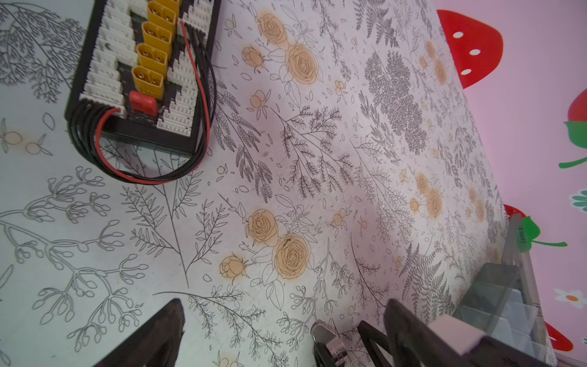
- What's the distance to the surface at (318,134) from the camera position?
a: 0.066 m b: 0.098 m c: 0.220 m d: 0.147 m
- c
- Depth-wise, the surface at (147,124) or the surface at (424,178): which comes first?
a: the surface at (147,124) b: the surface at (424,178)
- a
- what is distance of the surface at (342,297) to the camera
a: 0.049 m b: 0.471 m c: 0.222 m d: 0.105 m
- c
- Can you measure the surface at (147,124) to the surface at (237,20)?
a: 0.059 m b: 0.123 m c: 0.177 m d: 0.085 m
- b
- Say the depth of the surface at (237,20).
a: 0.130 m b: 0.185 m c: 0.262 m d: 0.091 m
- b
- camera to the surface at (294,156) longer than camera to the surface at (100,262)?
a: No b: Yes
- b
